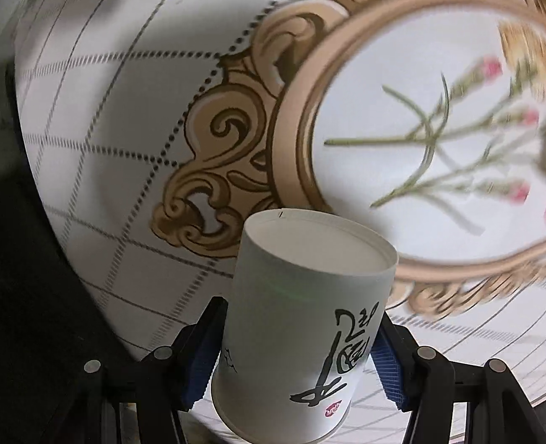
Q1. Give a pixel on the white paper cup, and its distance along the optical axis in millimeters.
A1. (302, 327), 70mm

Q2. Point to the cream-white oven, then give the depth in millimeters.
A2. No cream-white oven in view.

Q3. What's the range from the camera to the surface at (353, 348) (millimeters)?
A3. 75mm.

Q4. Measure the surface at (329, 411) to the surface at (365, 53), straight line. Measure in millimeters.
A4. 133mm.

